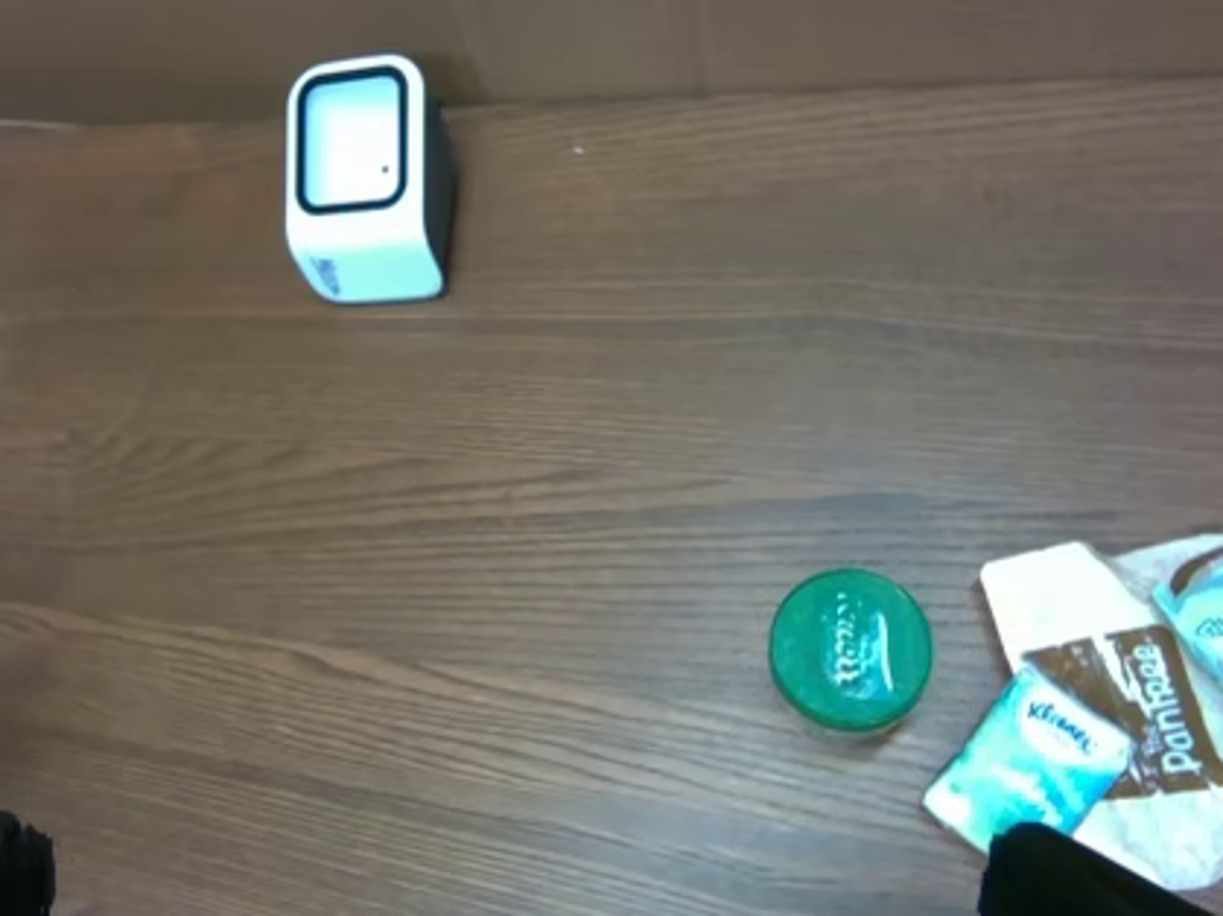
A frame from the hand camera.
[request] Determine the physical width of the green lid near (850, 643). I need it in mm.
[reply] 64 mm
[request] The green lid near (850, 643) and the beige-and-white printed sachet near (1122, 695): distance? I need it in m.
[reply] 0.126 m
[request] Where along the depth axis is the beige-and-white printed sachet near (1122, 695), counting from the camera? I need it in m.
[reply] 0.402 m
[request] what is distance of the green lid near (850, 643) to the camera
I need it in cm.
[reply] 38.7 cm
